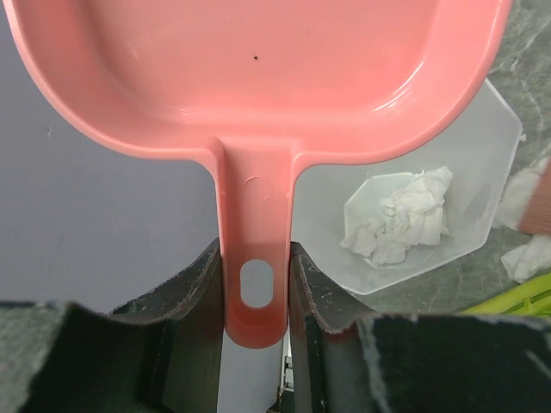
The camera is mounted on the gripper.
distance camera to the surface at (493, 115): 0.250 m
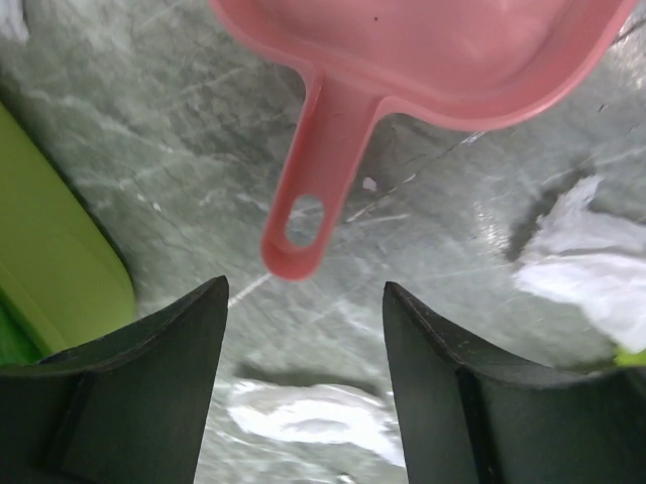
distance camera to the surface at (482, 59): 0.148 m
